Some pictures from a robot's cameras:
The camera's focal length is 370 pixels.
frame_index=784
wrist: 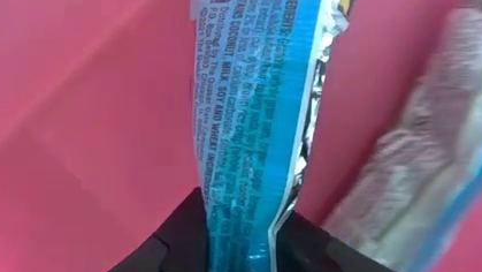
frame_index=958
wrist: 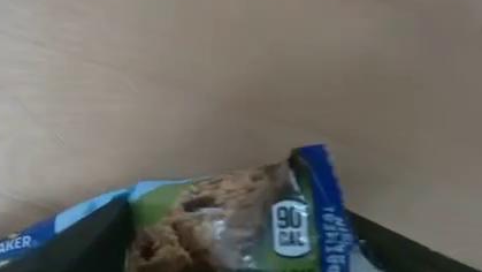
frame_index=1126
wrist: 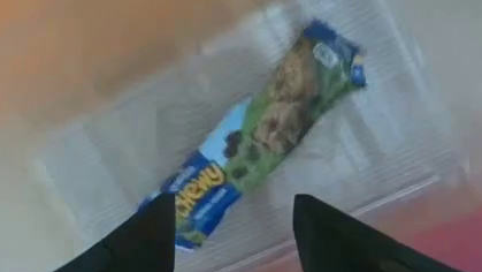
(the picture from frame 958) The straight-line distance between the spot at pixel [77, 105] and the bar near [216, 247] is five centimetres.
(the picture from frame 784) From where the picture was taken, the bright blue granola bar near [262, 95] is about seven centimetres away.
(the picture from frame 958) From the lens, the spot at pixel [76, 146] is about ten centimetres away.
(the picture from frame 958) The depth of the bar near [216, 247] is eight centimetres.
